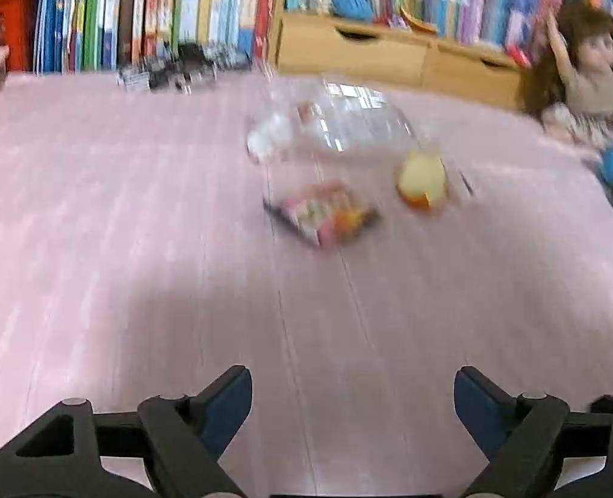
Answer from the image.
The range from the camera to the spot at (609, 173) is 47 centimetres.
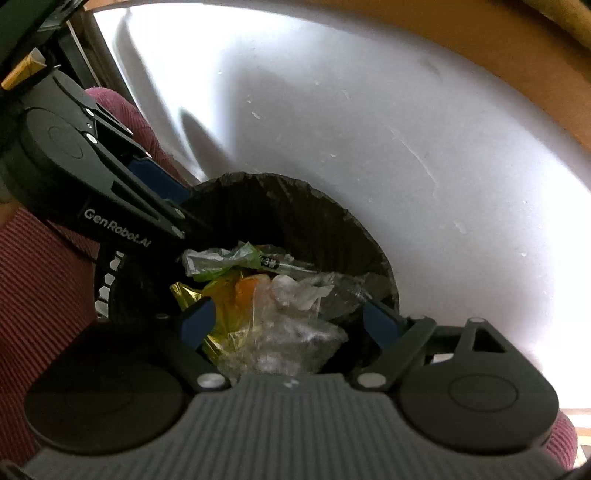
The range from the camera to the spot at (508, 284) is 16 centimetres.
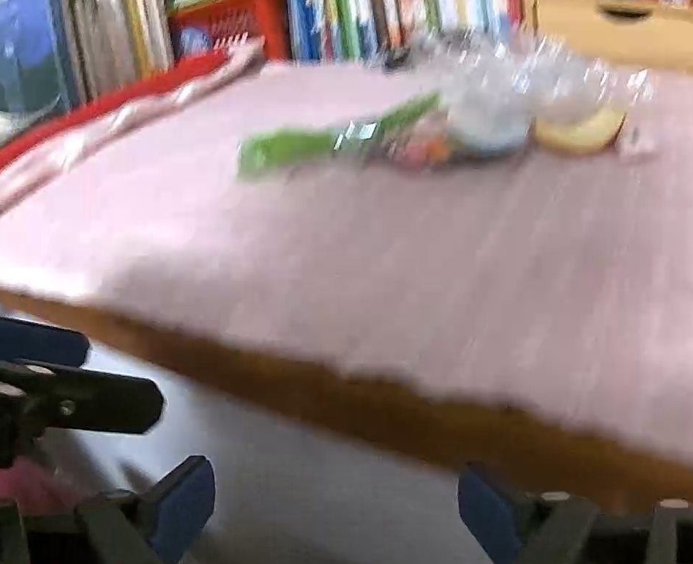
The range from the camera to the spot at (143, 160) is 50 centimetres.
